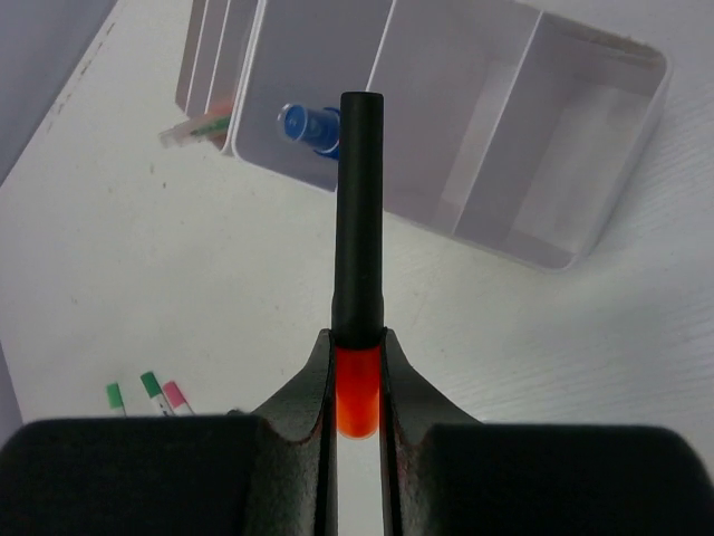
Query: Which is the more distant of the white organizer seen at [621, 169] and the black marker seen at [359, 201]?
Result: The white organizer, by depth.
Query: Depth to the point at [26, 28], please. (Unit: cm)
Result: That's 49 cm.
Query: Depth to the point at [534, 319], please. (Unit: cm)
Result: It's roughly 27 cm from the lens.
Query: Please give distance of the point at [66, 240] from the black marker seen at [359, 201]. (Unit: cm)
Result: About 62 cm.
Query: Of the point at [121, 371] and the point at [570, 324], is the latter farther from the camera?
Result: No
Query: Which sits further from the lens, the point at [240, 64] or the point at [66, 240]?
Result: Looks like the point at [66, 240].
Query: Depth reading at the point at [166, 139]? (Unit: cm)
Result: 22 cm or so.
